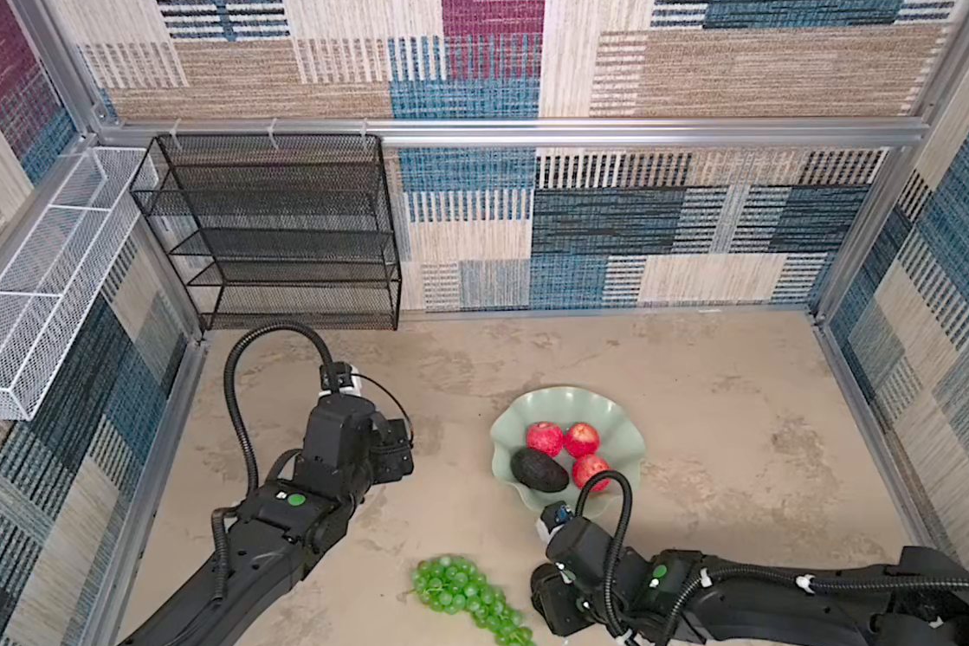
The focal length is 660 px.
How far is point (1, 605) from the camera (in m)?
0.770
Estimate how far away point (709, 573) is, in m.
0.603
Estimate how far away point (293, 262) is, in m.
1.173
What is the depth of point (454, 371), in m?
1.147
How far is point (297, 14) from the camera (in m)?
0.845
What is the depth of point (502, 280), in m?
1.218
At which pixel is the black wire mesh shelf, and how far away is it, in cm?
(261, 231), 112.1 cm
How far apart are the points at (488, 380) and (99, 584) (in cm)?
67.0
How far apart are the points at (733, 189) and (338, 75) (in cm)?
64.6
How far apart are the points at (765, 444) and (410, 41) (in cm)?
79.5
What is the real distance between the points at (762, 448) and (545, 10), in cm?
71.4
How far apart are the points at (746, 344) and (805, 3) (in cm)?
55.2
